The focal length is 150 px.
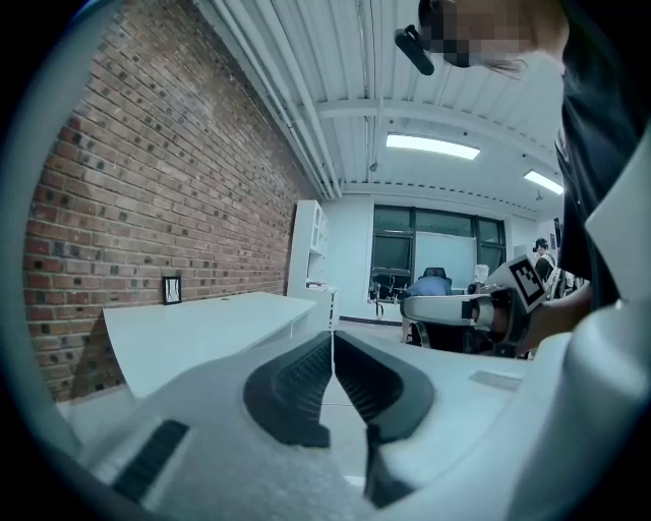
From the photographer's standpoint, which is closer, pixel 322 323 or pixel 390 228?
pixel 322 323

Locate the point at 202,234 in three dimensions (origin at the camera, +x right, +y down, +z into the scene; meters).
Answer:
(-0.811, -0.144, 0.816)

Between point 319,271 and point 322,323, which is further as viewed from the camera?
point 319,271

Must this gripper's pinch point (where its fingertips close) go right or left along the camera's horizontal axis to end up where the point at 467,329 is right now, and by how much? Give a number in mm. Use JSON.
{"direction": "right", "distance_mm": 162}

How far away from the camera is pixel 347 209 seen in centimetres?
308.0

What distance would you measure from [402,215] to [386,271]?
1307 mm

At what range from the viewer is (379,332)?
2.457m

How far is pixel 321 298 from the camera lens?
180.7 centimetres

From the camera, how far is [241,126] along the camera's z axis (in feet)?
3.014

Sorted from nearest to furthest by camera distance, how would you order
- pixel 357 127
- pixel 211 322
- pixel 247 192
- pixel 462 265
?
pixel 211 322 → pixel 247 192 → pixel 357 127 → pixel 462 265

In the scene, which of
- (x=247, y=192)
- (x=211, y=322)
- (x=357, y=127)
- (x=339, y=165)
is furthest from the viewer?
(x=339, y=165)

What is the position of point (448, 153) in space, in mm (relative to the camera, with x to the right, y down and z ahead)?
(1399, -1238, 1353)

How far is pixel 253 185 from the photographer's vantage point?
1227 millimetres

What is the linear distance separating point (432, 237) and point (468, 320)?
3607 mm

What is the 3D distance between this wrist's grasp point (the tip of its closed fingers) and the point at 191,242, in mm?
1058

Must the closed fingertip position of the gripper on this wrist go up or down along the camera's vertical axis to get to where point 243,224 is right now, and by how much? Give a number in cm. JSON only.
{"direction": "up", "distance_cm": 32.8}

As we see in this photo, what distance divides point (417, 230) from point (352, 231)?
1.464 metres

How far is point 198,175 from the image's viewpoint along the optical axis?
2.325 ft

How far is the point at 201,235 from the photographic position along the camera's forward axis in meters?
0.808

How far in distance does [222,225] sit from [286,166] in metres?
1.184

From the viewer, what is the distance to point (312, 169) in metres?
2.191

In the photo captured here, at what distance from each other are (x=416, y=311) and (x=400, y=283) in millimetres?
3306

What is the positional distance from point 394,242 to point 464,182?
6.288 ft

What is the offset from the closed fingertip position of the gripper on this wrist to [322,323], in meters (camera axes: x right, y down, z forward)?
(-0.094, 0.740, 1.654)

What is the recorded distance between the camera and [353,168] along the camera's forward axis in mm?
2615

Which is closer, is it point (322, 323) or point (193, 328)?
point (193, 328)

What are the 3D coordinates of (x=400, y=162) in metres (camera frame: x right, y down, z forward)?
(1.187, -1.610, 2.241)
